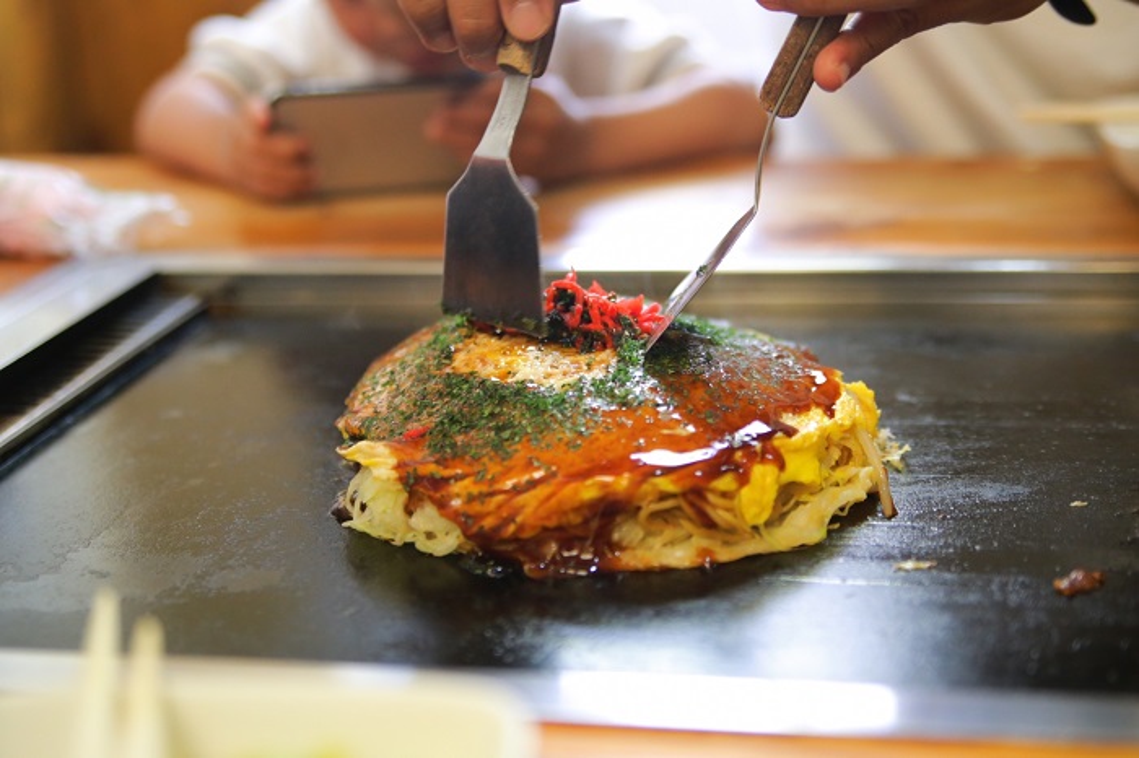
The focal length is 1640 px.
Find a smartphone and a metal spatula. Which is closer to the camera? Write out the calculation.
Smartphone: at (373, 132), depth ≈ 98.5 cm
Metal spatula: at (776, 104), depth ≈ 66.1 cm
Depths: 66.1 < 98.5
Answer: metal spatula
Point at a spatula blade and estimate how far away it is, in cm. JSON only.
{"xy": [493, 249], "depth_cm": 65.7}
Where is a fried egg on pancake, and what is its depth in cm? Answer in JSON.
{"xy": [606, 449], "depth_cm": 61.3}
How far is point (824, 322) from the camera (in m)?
0.789
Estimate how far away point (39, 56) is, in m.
1.377
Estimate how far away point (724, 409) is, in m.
0.631
